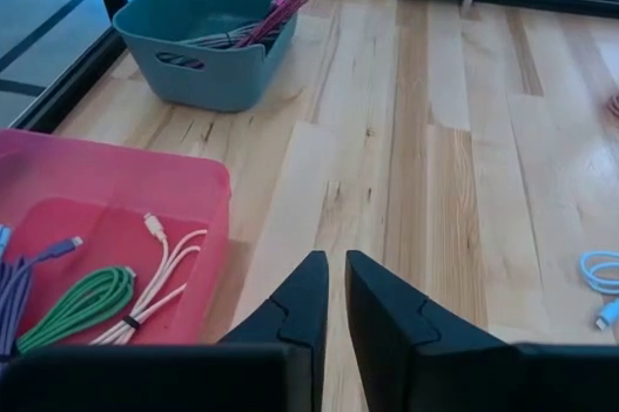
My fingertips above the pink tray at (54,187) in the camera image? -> no
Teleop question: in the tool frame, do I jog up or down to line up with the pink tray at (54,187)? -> down
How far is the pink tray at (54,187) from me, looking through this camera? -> 307 mm
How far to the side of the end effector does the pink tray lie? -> left by 213 mm
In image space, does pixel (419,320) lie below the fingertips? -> yes
